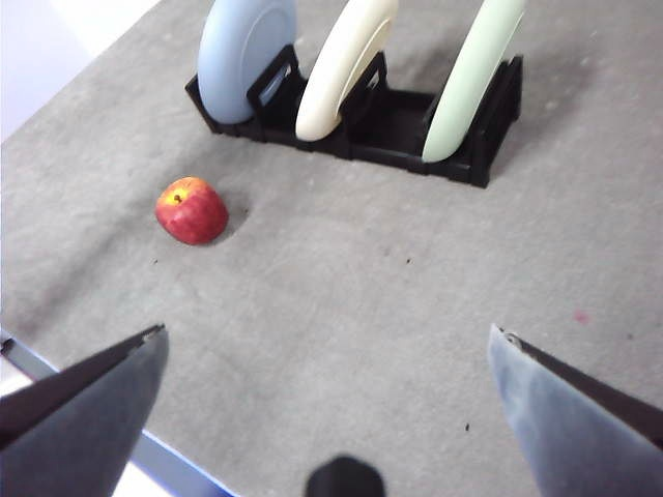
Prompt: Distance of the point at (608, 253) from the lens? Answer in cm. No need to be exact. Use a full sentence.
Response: The estimated depth of the point at (608, 253) from the camera is 42 cm.

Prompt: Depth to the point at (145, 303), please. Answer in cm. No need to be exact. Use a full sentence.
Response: The estimated depth of the point at (145, 303) from the camera is 52 cm.

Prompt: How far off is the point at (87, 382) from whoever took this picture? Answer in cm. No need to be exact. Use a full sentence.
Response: The depth of the point at (87, 382) is 9 cm.

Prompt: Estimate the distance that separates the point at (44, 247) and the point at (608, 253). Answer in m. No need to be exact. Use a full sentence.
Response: From the point at (44, 247) to the point at (608, 253) it is 0.66 m.

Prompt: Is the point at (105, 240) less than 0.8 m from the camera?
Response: yes

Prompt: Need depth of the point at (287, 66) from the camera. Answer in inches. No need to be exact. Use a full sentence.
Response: The depth of the point at (287, 66) is 25 in.

